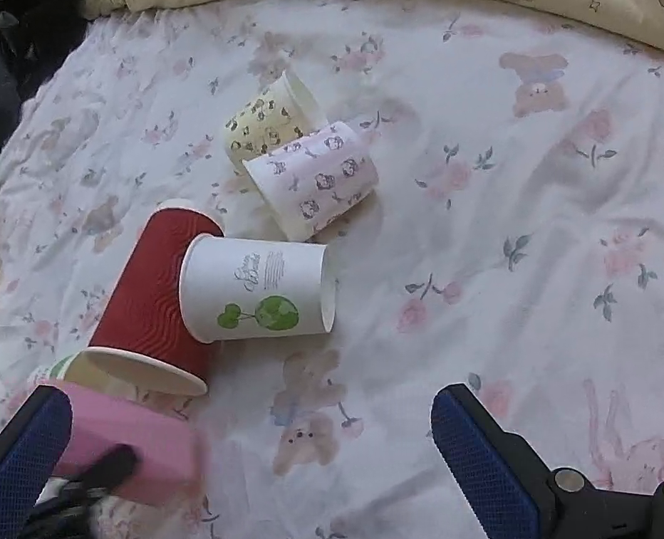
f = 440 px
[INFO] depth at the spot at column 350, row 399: 25 centimeters
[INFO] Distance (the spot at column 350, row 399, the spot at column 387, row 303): 6 centimeters
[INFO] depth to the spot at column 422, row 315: 25 centimeters
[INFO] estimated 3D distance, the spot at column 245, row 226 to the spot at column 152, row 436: 17 centimeters
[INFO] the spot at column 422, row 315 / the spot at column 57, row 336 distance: 36 centimeters
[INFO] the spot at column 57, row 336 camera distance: 38 centimeters
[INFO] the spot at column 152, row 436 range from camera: 22 centimeters
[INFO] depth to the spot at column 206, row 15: 51 centimeters
